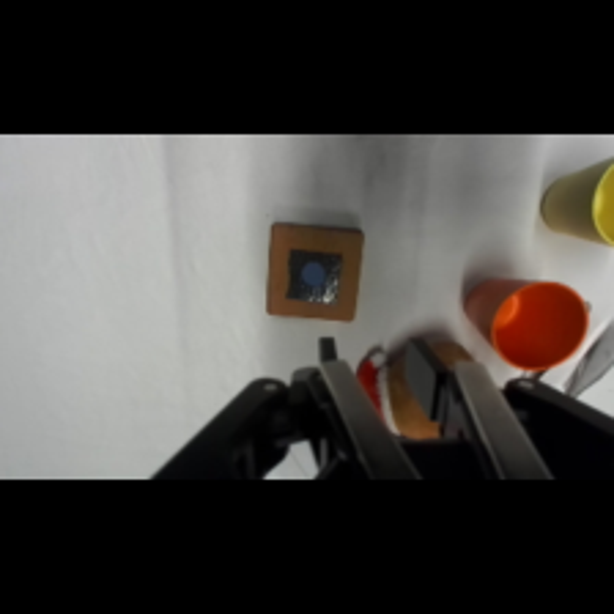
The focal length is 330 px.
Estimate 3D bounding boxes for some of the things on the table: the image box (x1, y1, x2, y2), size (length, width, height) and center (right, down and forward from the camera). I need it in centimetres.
orange cup: [466, 280, 589, 373]; [8.0, 7.9, 7.7]; [19.8, 1.1, 32.0] cm

